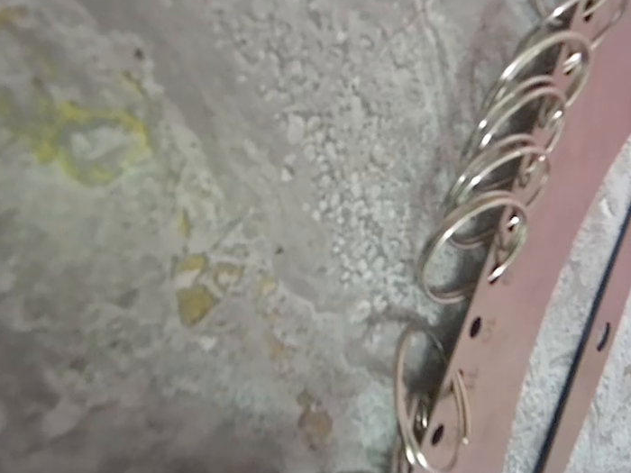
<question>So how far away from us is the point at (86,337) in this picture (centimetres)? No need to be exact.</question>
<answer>I'd estimate 7 cm.</answer>
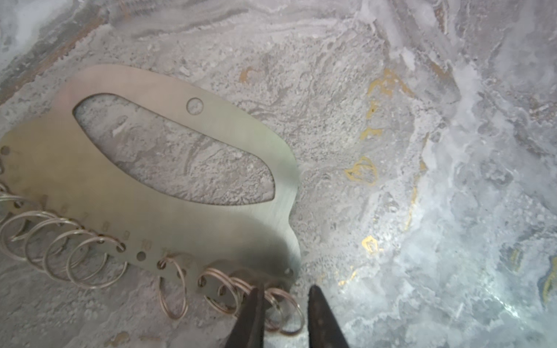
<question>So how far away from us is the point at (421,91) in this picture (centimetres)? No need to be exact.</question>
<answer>I'd estimate 12 cm.</answer>
